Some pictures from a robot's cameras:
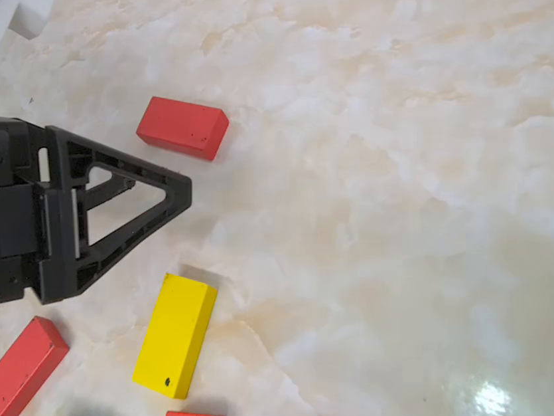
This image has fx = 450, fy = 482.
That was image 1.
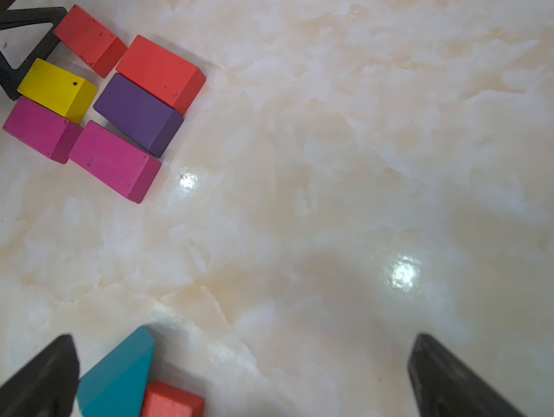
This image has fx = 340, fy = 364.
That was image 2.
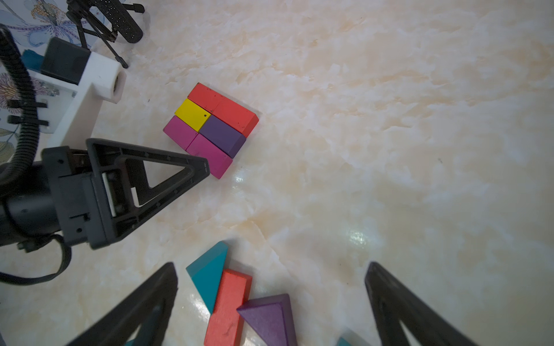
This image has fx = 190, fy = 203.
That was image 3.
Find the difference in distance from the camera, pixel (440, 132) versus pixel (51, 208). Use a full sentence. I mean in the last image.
The additional distance from the camera to pixel (440, 132), beyond pixel (51, 208), is 5.8 cm.
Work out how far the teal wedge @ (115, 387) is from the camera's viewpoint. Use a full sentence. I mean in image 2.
The camera is separated from the teal wedge @ (115, 387) by 16.5 cm.
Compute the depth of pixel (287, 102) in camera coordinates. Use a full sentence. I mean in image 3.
The picture puts pixel (287, 102) at a depth of 25.6 cm.
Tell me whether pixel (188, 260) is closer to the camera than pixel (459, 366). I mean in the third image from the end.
no
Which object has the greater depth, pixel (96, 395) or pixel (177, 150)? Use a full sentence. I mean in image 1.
Between pixel (177, 150) and pixel (96, 395), the one that lies farther from the camera is pixel (177, 150).
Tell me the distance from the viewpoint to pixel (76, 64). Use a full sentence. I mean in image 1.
The camera's distance to pixel (76, 64) comes out to 37.8 cm.
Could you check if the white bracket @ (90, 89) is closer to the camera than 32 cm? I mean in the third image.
yes
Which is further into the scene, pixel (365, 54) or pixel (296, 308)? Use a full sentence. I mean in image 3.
As for pixel (365, 54) and pixel (296, 308), the farther away is pixel (365, 54).
